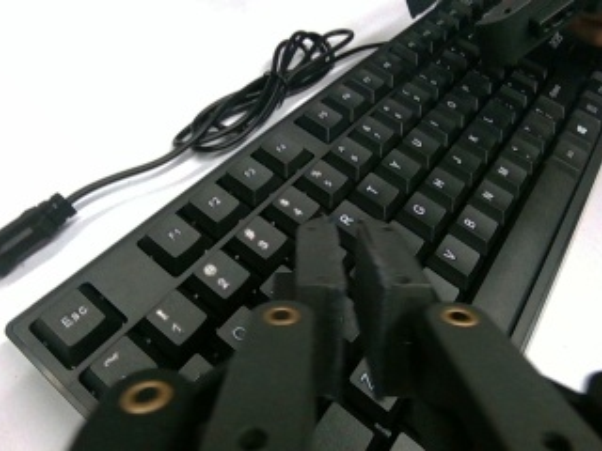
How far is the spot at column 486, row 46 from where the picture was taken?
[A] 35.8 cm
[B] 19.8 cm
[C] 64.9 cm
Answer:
B
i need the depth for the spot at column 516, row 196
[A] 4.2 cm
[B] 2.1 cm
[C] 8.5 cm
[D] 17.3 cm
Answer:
D
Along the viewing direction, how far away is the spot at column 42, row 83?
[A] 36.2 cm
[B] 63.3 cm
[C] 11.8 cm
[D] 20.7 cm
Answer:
D
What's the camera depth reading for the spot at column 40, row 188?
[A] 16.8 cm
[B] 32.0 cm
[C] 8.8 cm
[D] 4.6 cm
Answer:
A
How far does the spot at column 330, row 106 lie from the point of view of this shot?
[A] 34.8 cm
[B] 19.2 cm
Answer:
B
